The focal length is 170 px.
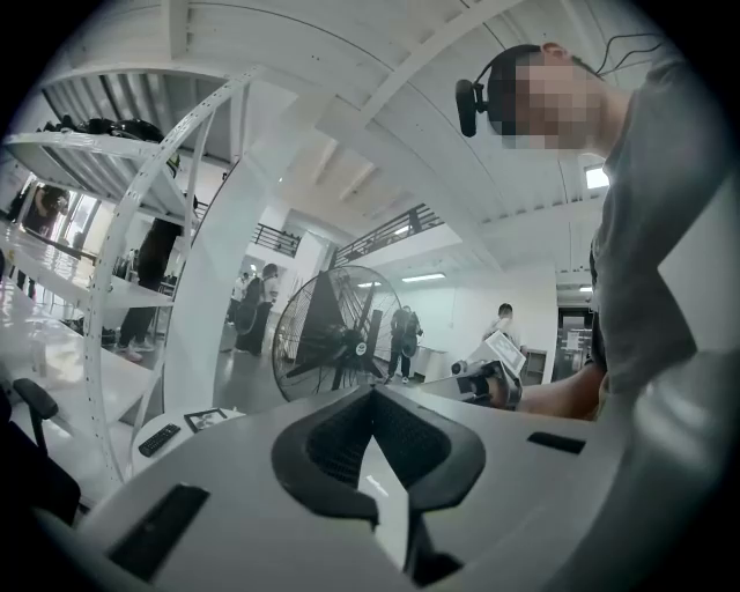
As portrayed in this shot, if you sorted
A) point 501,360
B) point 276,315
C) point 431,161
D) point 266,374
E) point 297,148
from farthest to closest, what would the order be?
point 276,315
point 266,374
point 431,161
point 297,148
point 501,360

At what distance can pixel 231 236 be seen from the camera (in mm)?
689

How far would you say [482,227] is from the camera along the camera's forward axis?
2.042 meters

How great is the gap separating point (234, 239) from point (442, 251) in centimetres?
277.1

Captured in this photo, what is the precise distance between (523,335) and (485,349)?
2.985 m

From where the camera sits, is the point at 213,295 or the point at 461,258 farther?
the point at 461,258

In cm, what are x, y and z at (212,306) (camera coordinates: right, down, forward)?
(-71.8, 4.3, 64.8)

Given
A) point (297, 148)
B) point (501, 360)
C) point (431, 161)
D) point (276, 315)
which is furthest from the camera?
point (276, 315)

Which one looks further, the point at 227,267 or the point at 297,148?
the point at 297,148

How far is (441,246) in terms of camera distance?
2.541 m

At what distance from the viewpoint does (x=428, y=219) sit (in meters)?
3.074

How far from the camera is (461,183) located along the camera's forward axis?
5.102ft

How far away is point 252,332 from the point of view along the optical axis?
238.5cm

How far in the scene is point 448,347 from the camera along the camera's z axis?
3.117 meters

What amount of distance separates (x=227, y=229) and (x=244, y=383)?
92.22 inches

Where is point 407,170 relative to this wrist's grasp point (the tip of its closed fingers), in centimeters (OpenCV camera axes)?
(36.9, -127.6, 133.3)

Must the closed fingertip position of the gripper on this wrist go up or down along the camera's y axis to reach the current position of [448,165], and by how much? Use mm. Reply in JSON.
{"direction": "up", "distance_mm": 1368}

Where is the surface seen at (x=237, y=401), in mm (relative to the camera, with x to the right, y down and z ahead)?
(-1765, 1411, 1832)

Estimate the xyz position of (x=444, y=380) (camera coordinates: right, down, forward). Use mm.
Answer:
(92, 101, 190)

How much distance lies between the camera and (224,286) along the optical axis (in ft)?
2.389

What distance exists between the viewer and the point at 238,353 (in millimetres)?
2321

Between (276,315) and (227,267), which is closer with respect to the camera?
(227,267)

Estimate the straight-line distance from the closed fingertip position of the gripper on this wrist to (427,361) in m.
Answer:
3.398

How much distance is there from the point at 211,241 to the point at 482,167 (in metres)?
2.189

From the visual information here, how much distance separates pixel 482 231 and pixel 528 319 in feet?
5.080

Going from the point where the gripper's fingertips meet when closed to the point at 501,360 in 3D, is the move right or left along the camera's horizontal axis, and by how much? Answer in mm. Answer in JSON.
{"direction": "right", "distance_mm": 173}

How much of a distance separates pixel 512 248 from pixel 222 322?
3395 millimetres
